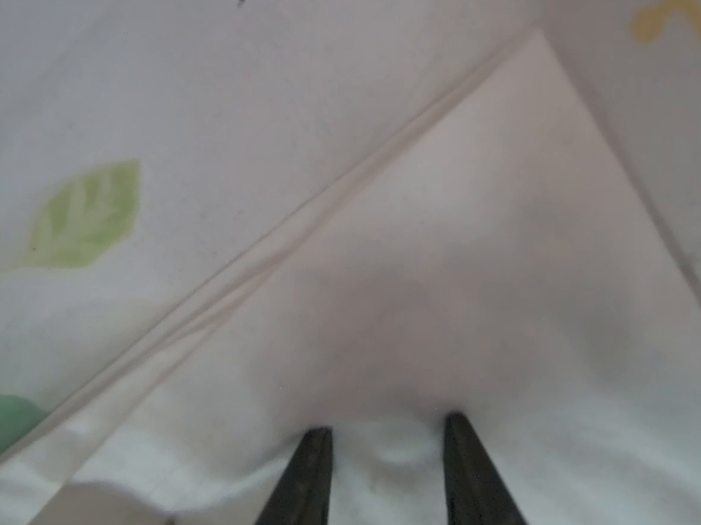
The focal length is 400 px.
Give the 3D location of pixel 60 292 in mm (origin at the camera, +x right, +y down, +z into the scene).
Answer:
(-64, 6, 99)

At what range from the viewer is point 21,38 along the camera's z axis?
0.274 feet

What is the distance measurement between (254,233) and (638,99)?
0.089 meters

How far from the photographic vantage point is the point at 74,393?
4.16 inches

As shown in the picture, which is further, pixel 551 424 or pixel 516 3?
pixel 551 424

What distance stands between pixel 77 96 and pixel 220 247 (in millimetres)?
40

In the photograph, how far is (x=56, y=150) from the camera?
8.9 cm

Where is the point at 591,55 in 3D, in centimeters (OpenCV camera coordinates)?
(5.1, -4.1, 7.7)

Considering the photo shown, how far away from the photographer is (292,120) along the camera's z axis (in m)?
0.084

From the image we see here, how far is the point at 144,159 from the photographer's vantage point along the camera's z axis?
0.089 m

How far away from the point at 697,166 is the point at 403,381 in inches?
3.21

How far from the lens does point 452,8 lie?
7.6cm

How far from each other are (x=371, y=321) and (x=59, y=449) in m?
0.079

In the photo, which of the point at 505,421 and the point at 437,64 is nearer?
the point at 437,64

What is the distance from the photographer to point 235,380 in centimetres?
10.0

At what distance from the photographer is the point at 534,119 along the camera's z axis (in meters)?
0.081

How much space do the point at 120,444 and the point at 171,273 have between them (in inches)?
1.64

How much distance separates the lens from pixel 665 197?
0.275 ft

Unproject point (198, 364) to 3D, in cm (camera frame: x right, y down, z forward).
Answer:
(-3.4, 2.1, 10.0)
